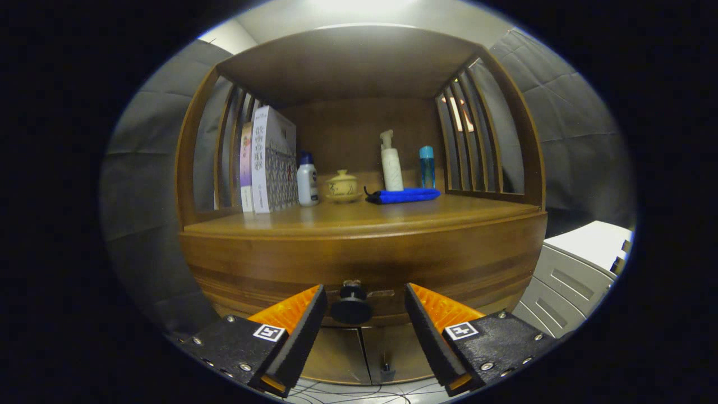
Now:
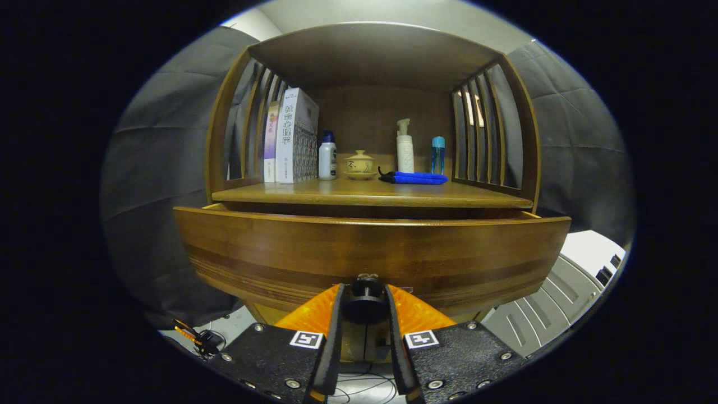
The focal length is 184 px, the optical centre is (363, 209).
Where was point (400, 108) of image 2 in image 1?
[382, 118]
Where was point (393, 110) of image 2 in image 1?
[374, 122]
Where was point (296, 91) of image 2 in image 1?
[266, 109]
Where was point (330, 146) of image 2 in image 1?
[308, 168]
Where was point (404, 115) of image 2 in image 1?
[387, 126]
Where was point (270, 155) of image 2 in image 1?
[246, 182]
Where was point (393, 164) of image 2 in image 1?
[379, 181]
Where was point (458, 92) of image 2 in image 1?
[441, 95]
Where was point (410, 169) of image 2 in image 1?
[399, 186]
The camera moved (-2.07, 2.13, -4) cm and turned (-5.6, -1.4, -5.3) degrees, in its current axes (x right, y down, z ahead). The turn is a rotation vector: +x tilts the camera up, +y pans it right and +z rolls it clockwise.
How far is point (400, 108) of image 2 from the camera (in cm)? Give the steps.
Match in image 1: (382, 118)
Lens distortion: too large to triangulate
Estimated depth ≈ 50.3 cm
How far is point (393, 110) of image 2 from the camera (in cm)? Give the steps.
Match in image 1: (374, 122)
Lens distortion: too large to triangulate
Estimated depth ≈ 50.8 cm
